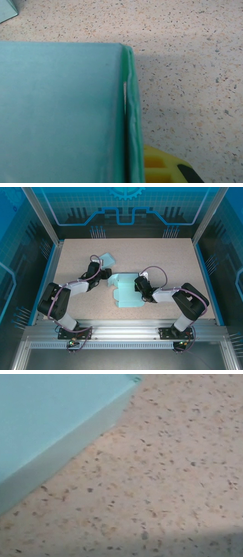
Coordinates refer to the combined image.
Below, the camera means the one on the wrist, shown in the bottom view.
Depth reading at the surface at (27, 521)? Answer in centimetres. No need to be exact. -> 17
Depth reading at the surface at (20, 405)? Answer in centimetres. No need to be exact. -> 15
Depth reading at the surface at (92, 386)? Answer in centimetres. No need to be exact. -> 17
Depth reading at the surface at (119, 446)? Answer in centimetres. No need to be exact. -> 22
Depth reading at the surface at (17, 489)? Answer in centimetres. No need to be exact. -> 16
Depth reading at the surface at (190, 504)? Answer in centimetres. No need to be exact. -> 22
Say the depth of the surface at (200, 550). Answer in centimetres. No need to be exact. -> 21
